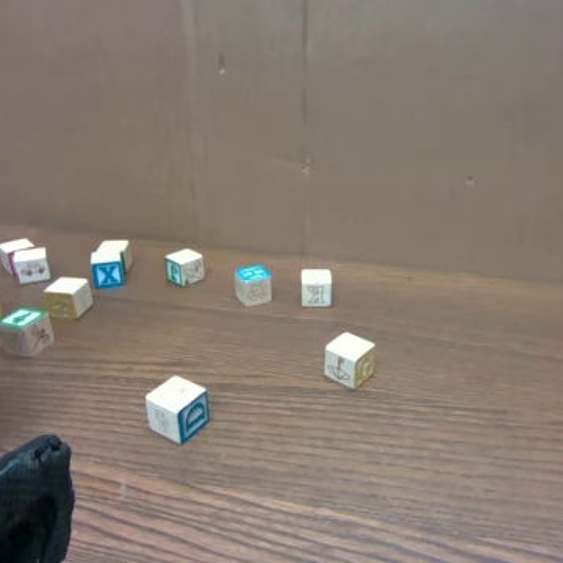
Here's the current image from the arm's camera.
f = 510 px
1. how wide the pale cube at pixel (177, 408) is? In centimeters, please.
Approximately 4 centimeters.
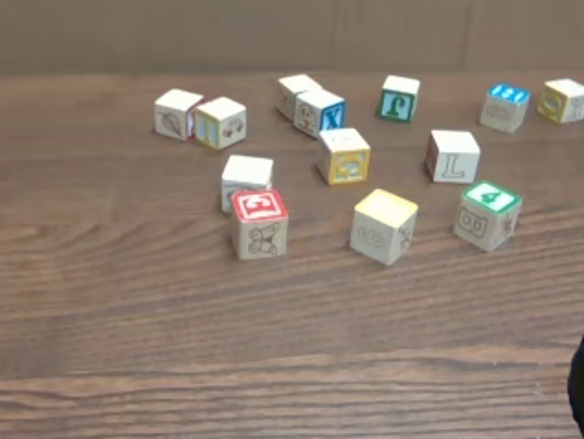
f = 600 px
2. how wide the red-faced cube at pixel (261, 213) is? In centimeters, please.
Approximately 3 centimeters.
